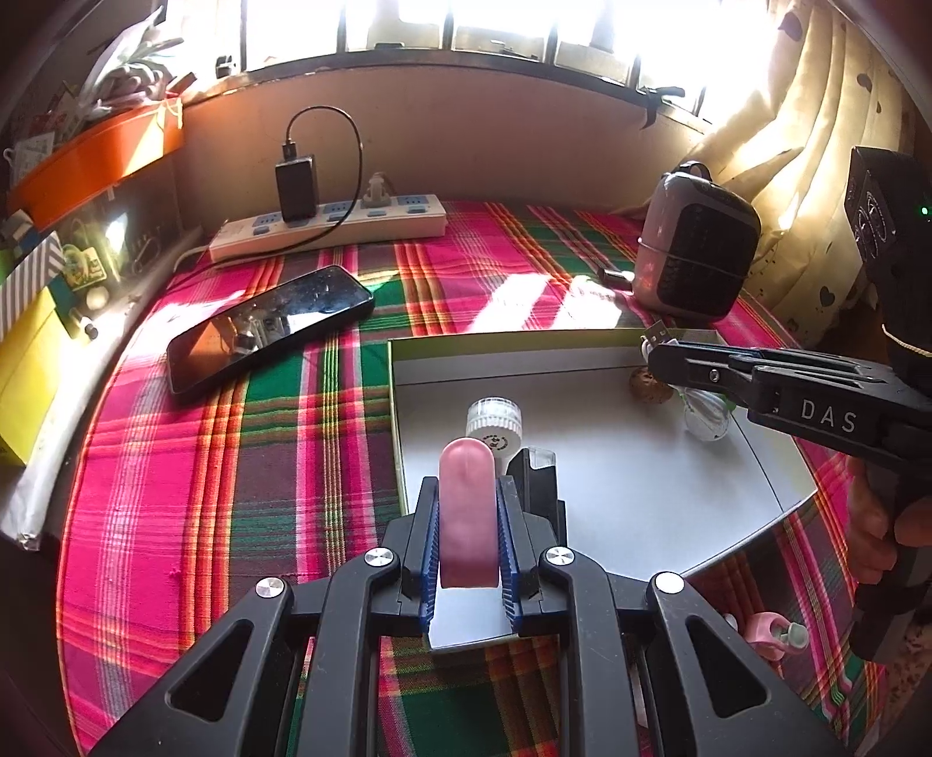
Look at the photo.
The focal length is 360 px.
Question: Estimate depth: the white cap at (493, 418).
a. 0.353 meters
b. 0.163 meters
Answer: b. 0.163 meters

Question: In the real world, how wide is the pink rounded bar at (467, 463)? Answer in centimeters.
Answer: 1.7 centimeters

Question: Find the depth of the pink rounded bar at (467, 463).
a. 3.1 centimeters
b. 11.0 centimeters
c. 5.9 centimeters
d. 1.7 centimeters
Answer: b. 11.0 centimeters

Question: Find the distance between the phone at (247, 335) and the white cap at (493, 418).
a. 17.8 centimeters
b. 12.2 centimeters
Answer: a. 17.8 centimeters

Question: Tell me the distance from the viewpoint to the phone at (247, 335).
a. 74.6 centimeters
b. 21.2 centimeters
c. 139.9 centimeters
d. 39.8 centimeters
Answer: b. 21.2 centimeters

